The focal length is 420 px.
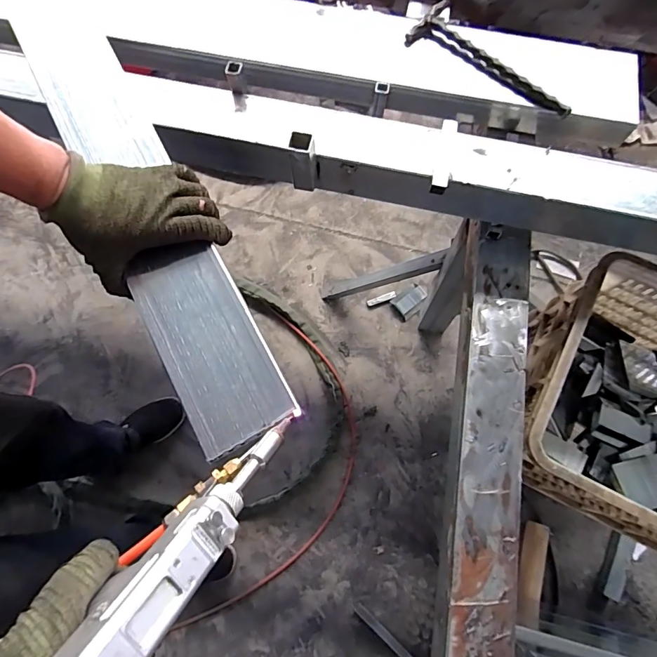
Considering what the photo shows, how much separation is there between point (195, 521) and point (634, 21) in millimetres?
957

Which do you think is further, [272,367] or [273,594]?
[273,594]

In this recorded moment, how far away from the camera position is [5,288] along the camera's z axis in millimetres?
1313

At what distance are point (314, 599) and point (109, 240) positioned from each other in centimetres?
103.0

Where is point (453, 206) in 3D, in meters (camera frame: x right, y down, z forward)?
(0.178, -0.174, 0.602)

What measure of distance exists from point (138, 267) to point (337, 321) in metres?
0.85

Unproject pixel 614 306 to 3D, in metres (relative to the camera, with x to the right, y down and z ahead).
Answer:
(0.498, -0.038, 0.733)

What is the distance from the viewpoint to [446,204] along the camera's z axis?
59.8cm

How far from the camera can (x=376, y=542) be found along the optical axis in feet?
3.65

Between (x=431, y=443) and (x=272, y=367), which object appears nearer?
(x=272, y=367)

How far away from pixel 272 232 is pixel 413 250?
0.45 m

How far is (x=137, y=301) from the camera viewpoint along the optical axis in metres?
0.45

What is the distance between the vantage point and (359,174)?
591 millimetres

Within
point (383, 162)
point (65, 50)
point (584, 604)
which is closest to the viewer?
point (383, 162)

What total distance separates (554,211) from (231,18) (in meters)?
0.64

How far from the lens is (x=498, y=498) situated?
0.54 meters

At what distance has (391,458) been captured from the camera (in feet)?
3.81

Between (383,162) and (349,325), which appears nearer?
(383,162)

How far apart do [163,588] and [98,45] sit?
0.91 meters

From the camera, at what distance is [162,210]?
43.0cm

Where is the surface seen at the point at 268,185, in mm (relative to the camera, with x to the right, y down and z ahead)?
(-199, -475, 1400)

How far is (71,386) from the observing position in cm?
123.9

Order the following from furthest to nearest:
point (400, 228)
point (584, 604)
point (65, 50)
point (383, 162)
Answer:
point (400, 228)
point (584, 604)
point (65, 50)
point (383, 162)
